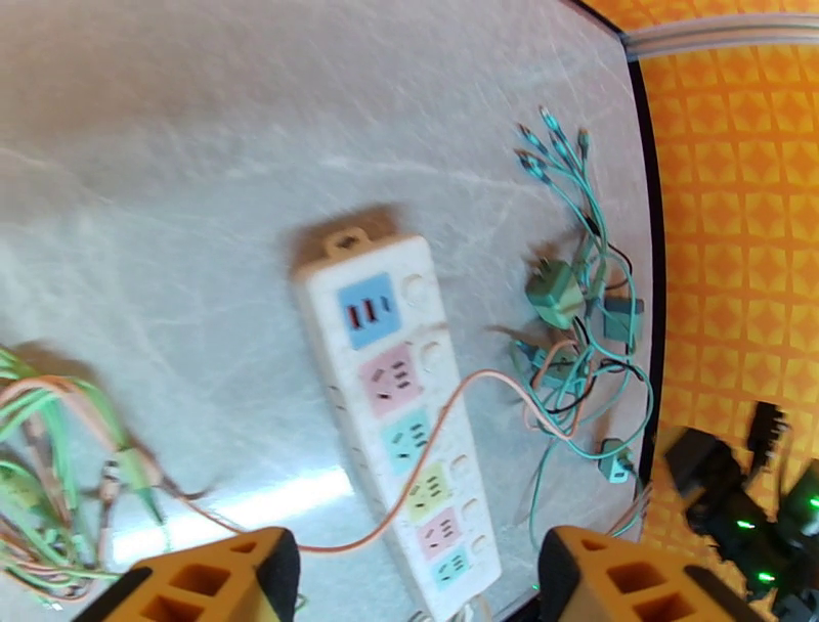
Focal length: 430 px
To center on the teal plug located at x=553, y=290, the arm must translate right.
The teal plug located at x=553, y=290 lies at roughly 33.2 centimeters from the camera.
